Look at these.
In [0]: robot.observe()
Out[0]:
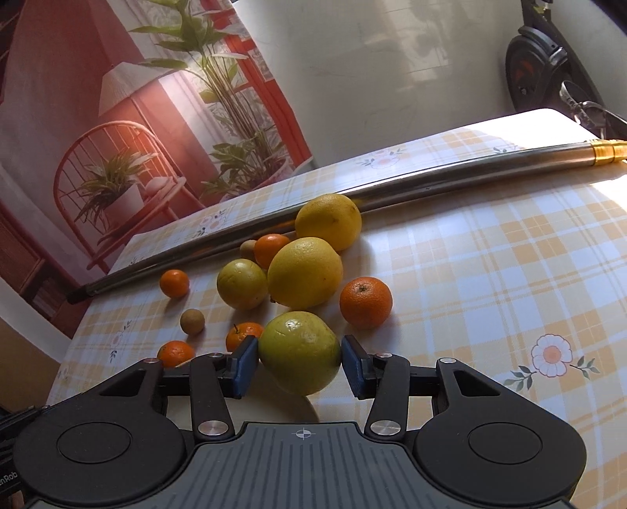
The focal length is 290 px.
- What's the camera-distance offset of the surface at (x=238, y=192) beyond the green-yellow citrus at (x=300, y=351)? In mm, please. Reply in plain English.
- It's 931 millimeters deeper.
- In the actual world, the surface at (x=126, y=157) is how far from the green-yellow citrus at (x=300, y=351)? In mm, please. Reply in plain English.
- Roughly 943 millimeters.
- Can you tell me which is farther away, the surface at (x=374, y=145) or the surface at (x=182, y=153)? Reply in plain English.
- The surface at (x=374, y=145) is further.
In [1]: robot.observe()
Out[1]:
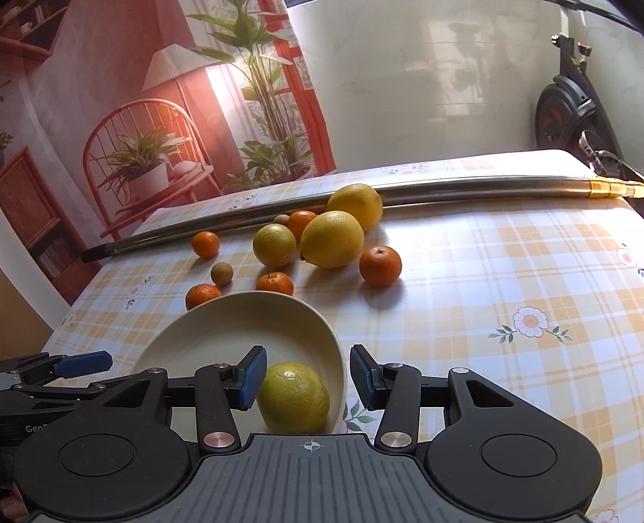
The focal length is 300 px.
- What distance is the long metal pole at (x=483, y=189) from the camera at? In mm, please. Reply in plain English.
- Around 302 millimeters.
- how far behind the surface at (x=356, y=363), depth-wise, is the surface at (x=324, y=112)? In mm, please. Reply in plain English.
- 1104 millimeters.
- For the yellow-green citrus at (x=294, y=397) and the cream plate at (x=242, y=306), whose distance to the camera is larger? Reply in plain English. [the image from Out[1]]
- Farther: the cream plate
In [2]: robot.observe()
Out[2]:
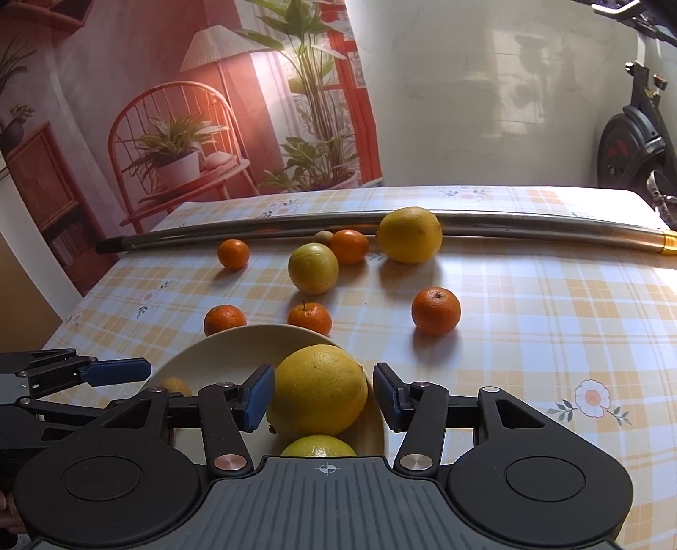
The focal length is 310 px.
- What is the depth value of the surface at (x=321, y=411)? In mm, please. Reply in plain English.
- The surface at (x=321, y=411) sits about 142 millimeters away.
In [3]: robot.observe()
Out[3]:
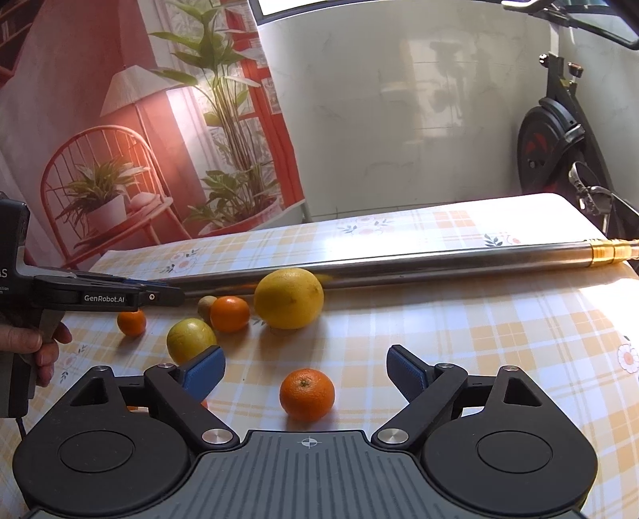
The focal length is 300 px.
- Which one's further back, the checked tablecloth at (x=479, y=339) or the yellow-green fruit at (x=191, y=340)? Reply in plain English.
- That's the yellow-green fruit.
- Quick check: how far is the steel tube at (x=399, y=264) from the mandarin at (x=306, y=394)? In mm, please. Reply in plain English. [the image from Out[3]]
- The distance is about 149 millimeters.
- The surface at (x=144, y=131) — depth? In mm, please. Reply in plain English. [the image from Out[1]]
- Depth: 784 millimeters.
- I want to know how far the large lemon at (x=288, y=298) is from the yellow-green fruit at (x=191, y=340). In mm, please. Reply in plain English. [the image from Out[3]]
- About 91 millimeters.
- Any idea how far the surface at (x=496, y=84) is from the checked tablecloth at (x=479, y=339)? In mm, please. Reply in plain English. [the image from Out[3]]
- My estimate is 1312 millimeters.
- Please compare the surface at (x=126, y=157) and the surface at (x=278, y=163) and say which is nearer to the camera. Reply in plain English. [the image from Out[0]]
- Should be the surface at (x=126, y=157).
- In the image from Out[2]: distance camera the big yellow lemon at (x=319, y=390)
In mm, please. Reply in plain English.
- Maybe 143 millimeters.
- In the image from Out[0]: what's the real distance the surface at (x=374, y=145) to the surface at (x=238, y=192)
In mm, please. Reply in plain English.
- About 702 millimeters.
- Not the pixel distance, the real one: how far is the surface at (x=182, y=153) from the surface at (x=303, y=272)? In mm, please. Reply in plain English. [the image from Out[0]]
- About 875 millimeters, straight-line.
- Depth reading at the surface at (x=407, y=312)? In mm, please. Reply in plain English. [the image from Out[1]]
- Around 235 millimeters.
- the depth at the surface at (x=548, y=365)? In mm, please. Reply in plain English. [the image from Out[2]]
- I'd estimate 180 millimeters.
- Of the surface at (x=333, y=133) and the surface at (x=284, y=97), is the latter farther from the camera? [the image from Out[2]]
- no
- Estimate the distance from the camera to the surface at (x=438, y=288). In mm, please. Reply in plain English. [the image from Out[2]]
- 227 millimeters or so.
